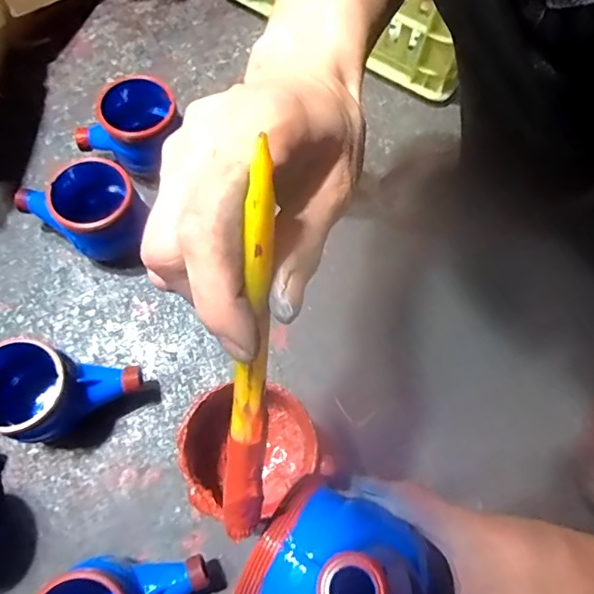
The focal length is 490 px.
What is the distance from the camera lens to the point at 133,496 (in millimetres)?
451

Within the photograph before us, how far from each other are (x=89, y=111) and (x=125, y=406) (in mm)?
361

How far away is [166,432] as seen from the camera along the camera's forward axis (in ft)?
1.544

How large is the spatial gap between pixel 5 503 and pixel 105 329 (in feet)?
0.580

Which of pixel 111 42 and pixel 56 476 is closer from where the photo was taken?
pixel 56 476

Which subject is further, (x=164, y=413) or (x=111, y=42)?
(x=111, y=42)

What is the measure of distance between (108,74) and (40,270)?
263 mm

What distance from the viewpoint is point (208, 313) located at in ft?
0.521

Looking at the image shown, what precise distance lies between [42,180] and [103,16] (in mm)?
248

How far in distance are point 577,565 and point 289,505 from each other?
13.4 cm

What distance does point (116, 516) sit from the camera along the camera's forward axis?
0.446 metres

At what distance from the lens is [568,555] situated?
0.747 feet

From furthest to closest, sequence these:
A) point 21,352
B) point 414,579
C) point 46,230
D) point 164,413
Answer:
1. point 46,230
2. point 164,413
3. point 21,352
4. point 414,579

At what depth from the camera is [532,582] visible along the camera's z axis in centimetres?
22.0

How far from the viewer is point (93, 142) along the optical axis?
0.529 m

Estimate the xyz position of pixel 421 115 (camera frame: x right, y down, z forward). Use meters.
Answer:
(0.157, -0.228, 0.617)

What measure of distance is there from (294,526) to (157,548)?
0.266 m

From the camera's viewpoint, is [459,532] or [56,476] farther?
[56,476]

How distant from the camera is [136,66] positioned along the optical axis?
0.612 meters

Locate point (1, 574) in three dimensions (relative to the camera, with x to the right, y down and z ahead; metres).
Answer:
(-0.250, 0.235, 0.416)

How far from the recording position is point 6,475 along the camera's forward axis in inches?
17.70

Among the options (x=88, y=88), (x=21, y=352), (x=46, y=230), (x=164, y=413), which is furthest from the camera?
(x=88, y=88)

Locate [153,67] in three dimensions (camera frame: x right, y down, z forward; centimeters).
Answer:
(-17.8, -28.6, 61.2)
